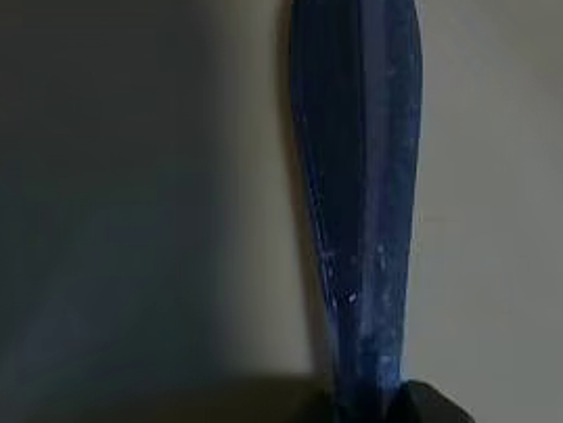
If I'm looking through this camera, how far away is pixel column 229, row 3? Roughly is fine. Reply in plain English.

Pixel column 229, row 3 sits 0.11 m from the camera.

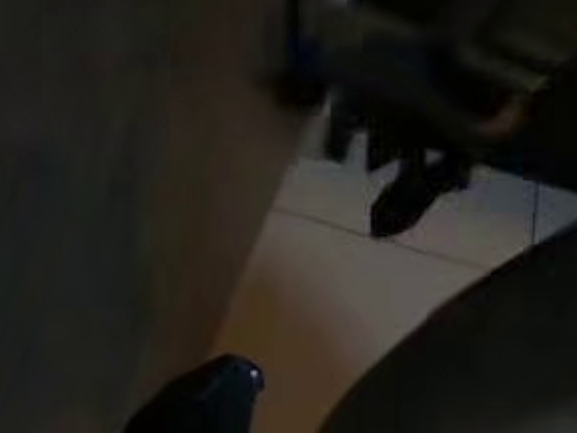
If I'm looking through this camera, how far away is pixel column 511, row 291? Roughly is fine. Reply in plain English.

Pixel column 511, row 291 sits 0.33 m from the camera.

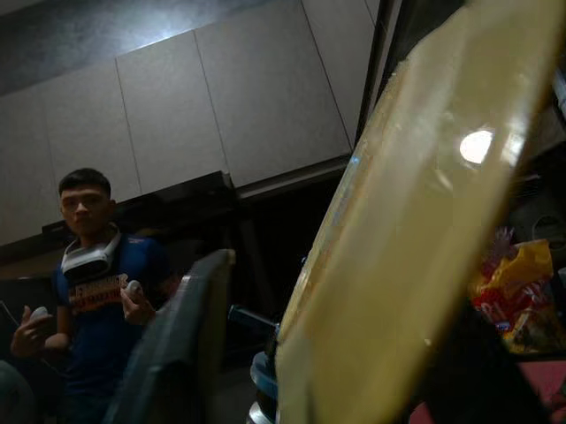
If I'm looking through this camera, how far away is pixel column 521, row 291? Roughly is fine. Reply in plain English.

Pixel column 521, row 291 sits 0.52 m from the camera.

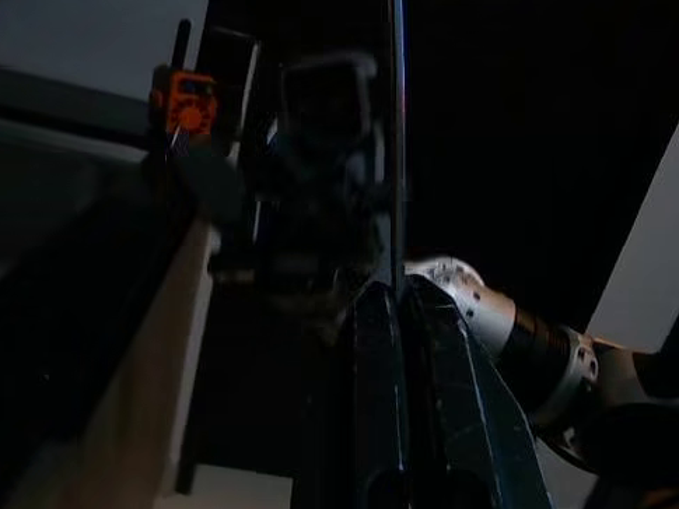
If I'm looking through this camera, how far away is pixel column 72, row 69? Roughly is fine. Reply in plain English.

Pixel column 72, row 69 sits 0.83 m from the camera.

